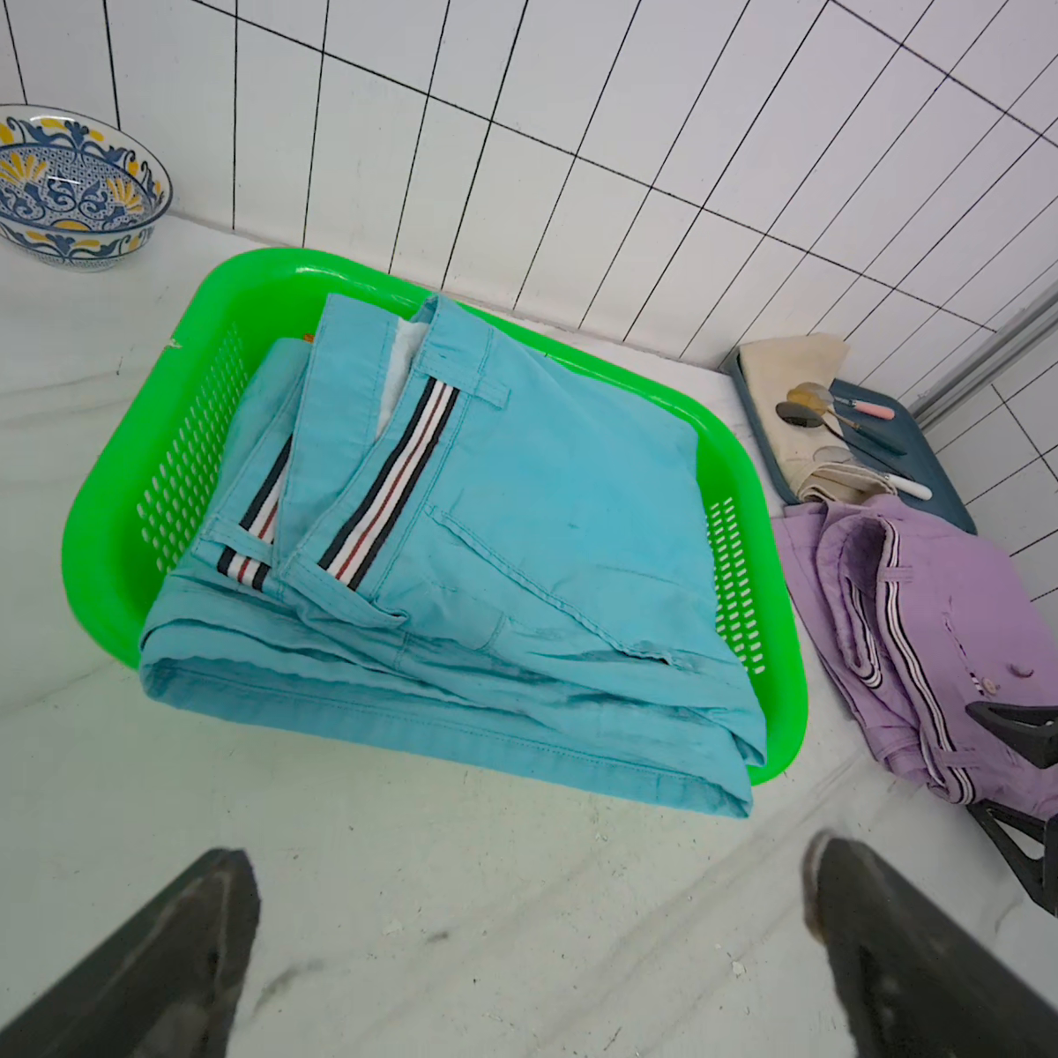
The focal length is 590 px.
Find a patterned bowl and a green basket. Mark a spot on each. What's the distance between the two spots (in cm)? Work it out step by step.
Patterned bowl: pixel (70, 189), depth ≈ 43.0 cm
Green basket: pixel (140, 504), depth ≈ 24.0 cm
Gap across the image ≈ 27.8 cm
Depth gap = 43.0 - 24.0 = 19.0 cm
Straight-line distance = √(gap across the image² + depth gap²) = √(27.8² + 19.0²) = 33.7 cm
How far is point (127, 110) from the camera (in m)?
0.410
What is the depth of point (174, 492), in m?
0.264
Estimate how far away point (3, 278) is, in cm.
38.9
